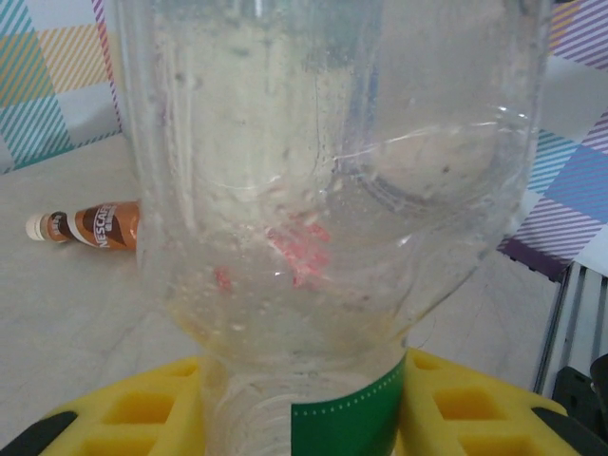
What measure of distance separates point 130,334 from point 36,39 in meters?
0.431

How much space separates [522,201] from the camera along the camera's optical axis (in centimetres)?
57.6

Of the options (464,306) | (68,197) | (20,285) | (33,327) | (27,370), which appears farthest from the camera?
(68,197)

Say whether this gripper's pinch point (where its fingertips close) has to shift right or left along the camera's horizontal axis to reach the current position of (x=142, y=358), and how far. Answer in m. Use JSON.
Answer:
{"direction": "left", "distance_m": 0.155}

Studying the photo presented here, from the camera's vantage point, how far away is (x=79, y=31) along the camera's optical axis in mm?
543

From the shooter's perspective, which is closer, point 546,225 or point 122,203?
point 122,203

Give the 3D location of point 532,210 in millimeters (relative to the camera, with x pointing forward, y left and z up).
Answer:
(572, -362, 29)

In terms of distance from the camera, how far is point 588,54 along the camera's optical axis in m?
0.447

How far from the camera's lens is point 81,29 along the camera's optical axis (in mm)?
544

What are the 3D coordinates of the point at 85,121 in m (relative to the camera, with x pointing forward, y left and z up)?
(0.615, 0.355, 0.180)

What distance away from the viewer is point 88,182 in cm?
54.0

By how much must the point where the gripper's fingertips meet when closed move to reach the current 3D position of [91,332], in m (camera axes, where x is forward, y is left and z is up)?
(0.284, 0.212, -0.070)

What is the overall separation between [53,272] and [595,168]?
0.697 meters

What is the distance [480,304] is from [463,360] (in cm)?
9.6

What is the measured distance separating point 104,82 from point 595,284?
0.821 meters

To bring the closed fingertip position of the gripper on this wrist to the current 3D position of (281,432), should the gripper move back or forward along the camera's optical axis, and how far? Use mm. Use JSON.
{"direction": "back", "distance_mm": 35}

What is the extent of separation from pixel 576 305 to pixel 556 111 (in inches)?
10.35

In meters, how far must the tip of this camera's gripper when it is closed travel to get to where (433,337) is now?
0.384

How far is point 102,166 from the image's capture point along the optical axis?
1.879ft

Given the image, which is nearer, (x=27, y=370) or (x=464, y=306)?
(x=27, y=370)

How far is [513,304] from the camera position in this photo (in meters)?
0.488

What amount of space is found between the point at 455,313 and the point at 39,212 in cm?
55.2

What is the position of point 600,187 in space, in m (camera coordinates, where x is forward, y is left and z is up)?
(0.505, -0.413, 0.057)

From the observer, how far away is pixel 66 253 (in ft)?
1.455

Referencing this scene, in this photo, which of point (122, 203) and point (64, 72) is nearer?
point (122, 203)

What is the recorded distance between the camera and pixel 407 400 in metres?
0.067

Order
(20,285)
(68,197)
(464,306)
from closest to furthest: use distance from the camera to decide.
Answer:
(20,285) < (464,306) < (68,197)
